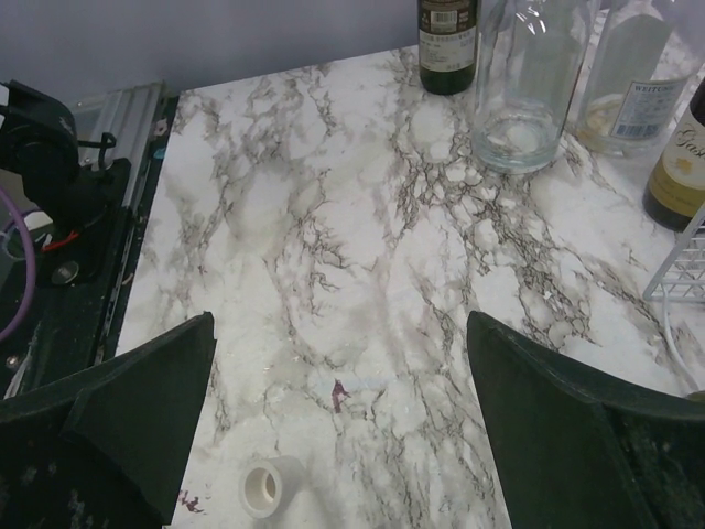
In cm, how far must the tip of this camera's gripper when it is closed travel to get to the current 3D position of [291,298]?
26.9

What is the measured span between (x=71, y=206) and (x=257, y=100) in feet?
0.947

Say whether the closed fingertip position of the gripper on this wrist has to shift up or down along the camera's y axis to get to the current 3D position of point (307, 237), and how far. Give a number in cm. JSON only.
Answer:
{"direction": "up", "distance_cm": 5.1}

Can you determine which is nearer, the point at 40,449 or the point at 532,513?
the point at 40,449

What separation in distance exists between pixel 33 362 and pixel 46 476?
16.87 inches

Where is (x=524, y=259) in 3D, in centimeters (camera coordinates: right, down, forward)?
(15.7, -0.8, 40.0)

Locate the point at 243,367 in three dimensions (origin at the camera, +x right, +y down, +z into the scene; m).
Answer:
(-0.098, 0.087, 0.376)

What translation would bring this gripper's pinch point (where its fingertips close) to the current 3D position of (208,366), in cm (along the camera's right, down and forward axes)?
(-4.3, 1.4, -0.5)

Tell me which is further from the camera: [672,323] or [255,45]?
[255,45]

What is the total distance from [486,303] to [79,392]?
1.118ft

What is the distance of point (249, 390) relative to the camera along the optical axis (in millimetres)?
362

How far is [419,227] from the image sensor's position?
44.1 cm

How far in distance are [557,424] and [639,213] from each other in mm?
415

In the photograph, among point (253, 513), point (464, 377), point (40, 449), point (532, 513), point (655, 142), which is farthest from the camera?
point (655, 142)

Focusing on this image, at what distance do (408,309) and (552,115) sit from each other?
0.768 ft

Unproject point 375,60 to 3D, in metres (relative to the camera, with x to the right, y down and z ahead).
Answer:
(0.029, -0.311, 0.645)

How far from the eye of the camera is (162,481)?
109mm

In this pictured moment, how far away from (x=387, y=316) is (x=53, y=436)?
0.324 meters

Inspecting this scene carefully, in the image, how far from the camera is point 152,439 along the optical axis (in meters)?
0.104

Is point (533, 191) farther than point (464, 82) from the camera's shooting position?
No

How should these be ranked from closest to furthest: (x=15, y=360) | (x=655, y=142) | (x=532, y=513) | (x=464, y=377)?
(x=532, y=513) → (x=464, y=377) → (x=15, y=360) → (x=655, y=142)

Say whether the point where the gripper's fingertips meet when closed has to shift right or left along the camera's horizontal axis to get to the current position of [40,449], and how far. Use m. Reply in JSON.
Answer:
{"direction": "left", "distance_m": 0.045}

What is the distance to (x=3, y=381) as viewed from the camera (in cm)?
39.7

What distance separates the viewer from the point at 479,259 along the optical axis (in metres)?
0.407

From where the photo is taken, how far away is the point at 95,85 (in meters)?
0.683

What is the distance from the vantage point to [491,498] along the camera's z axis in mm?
291

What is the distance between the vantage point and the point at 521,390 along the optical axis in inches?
3.87
